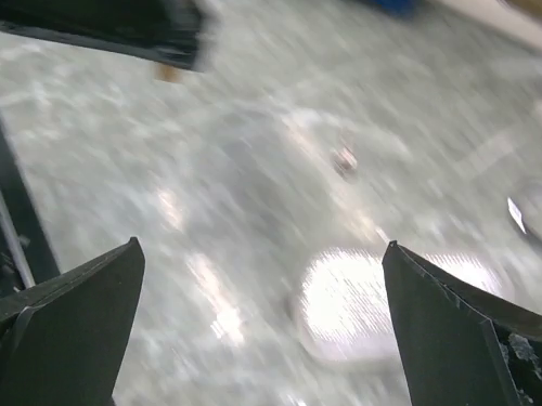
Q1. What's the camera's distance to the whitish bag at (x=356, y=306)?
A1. Roughly 30.9 centimetres

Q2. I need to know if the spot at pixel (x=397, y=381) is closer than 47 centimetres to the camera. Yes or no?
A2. Yes

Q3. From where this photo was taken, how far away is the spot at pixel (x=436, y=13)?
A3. Roughly 37.2 centimetres

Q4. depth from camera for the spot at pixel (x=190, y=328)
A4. Roughly 34.7 centimetres

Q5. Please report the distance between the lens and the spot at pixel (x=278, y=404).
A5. Roughly 31.7 centimetres

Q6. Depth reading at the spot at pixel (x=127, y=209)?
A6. Roughly 38.8 centimetres

